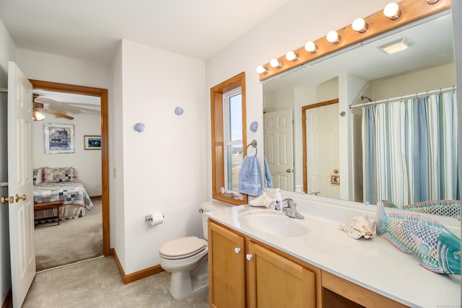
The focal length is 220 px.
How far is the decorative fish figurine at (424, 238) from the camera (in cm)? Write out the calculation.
Edge pixels: (377, 205), (460, 266)
Real span ≈ 40.4 cm
Span in pixels = √((460 - 377)² + (266 - 205)²) = 103 px
Depth = focal length · real span / span in pixels = 220 · 40.4 / 103 = 86.3 cm
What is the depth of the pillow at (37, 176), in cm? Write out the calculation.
Edge pixels: (37, 168), (37, 184)
Real span ≈ 37.4 cm
Span in pixels = 184 - 168 = 16 px
Depth = focal length · real span / span in pixels = 220 · 37.4 / 16 = 514.2 cm
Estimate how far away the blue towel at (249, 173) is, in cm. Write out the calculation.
Edge pixels: (249, 155), (249, 195)
Real span ≈ 35.6 cm
Span in pixels = 195 - 155 = 40 px
Depth = focal length · real span / span in pixels = 220 · 35.6 / 40 = 195.8 cm
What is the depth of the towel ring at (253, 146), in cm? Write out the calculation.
Edge pixels: (255, 139), (255, 155)
Real span ≈ 14.6 cm
Span in pixels = 155 - 139 = 16 px
Depth = focal length · real span / span in pixels = 220 · 14.6 / 16 = 200.8 cm
